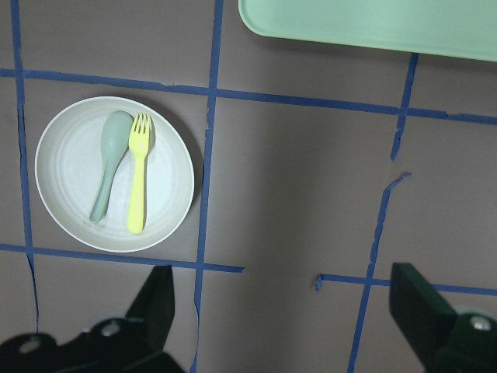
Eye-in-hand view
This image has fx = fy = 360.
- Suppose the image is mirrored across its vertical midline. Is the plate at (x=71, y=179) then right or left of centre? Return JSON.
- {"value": "right"}
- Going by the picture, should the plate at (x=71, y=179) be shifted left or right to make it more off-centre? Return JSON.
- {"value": "left"}
